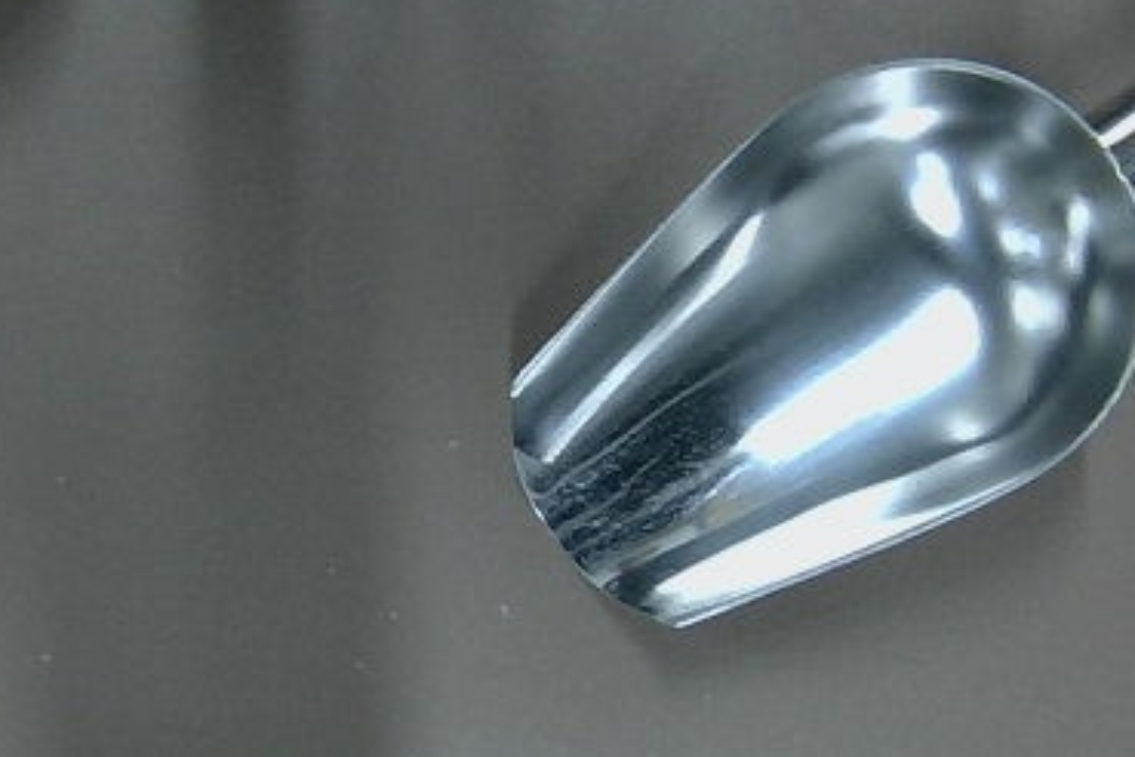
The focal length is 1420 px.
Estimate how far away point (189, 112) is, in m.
0.349
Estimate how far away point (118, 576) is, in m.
0.350
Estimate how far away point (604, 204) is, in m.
0.345
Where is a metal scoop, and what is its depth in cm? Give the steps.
Position in the image: (835, 340)
Opposite edges: (954, 59), (1103, 421)
Size in the image = √((1103 - 954)² + (421 - 59)²) = 391 px
Physical size ≈ 8.4 cm
Depth = focal length · physical size / size in the image = 1420 · 8.4 / 391 = 30.5 cm
